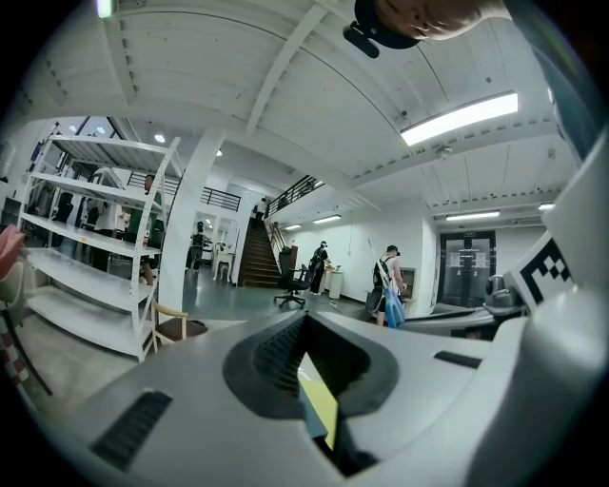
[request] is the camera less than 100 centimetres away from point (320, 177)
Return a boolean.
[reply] False
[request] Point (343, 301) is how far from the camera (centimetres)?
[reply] 314.6
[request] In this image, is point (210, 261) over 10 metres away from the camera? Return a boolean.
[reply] False
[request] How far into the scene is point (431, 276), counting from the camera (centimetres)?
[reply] 266.9
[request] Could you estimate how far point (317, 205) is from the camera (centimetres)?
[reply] 371.4
